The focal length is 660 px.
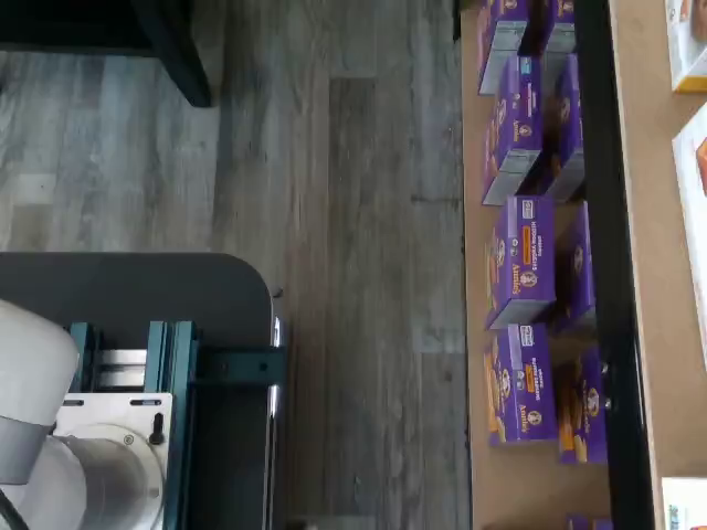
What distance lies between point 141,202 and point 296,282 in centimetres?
30.7

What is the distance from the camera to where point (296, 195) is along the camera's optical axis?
1154mm

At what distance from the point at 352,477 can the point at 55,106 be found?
0.837 m

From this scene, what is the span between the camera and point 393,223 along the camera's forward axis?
1.134 m

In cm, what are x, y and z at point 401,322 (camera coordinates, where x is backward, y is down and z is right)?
(-109.2, 7.5, 6.3)

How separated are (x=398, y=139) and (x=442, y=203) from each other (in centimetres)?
14.2

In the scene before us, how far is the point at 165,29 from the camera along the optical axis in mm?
1003

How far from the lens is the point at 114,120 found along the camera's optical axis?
47.18 inches

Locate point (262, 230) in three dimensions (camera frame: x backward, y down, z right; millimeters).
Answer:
(-1140, -80, -173)

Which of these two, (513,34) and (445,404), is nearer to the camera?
(513,34)

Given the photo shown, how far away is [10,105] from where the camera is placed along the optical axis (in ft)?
3.968

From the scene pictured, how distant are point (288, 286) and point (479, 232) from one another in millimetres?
332

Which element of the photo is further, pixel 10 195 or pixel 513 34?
pixel 10 195

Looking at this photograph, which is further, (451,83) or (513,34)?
(451,83)

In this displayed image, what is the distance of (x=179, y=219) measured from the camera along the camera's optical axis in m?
1.150

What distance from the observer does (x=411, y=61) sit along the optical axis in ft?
3.969

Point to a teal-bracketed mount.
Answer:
(167, 364)

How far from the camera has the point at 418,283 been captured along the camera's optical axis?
1.107 meters
